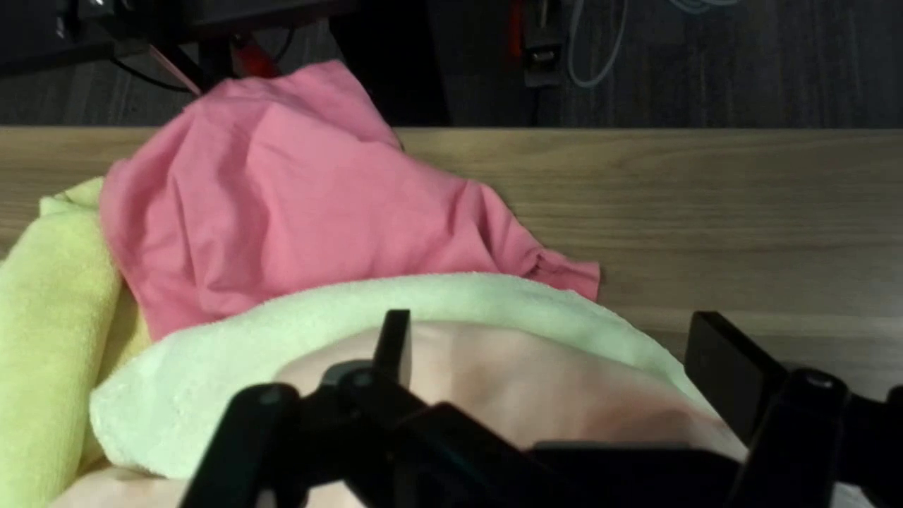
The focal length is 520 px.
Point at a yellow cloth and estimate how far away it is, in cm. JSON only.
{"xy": [73, 330], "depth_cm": 27.9}
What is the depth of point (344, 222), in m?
0.280
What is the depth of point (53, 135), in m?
0.351
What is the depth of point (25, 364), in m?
0.269
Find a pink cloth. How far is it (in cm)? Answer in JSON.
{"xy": [271, 202], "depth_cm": 28.3}
